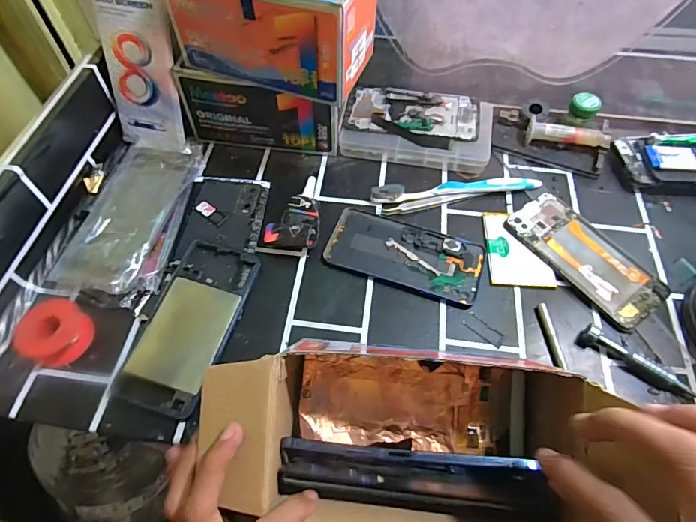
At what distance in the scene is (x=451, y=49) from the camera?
495mm

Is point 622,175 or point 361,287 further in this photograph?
point 622,175

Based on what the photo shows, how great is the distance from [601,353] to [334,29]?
36.1 centimetres

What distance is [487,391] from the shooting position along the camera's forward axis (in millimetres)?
313

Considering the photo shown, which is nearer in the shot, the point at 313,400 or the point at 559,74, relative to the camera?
the point at 313,400

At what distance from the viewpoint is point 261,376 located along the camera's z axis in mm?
254

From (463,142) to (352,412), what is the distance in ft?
1.071

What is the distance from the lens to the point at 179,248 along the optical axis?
431 millimetres

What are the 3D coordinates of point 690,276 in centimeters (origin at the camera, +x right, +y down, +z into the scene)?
(32.5, 1.5, 42.1)

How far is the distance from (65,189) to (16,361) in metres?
0.176

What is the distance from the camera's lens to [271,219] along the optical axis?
1.515 feet

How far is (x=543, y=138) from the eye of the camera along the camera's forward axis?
19.89 inches

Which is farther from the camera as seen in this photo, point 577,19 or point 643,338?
point 577,19

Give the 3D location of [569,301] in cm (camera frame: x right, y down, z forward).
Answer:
(20.7, 3.8, 41.2)

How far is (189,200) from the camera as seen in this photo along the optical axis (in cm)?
46.6

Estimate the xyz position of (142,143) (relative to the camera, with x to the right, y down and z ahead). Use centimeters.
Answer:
(-23.9, -13.6, 49.5)

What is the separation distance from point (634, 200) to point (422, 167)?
0.232 meters

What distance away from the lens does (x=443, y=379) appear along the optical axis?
0.315 metres

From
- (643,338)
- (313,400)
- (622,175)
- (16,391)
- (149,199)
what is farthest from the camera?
(622,175)

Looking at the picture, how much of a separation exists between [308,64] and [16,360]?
371 millimetres

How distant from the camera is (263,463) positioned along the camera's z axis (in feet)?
0.813

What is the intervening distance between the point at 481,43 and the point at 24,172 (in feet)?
1.590

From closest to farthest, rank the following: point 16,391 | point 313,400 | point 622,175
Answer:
point 313,400 → point 16,391 → point 622,175
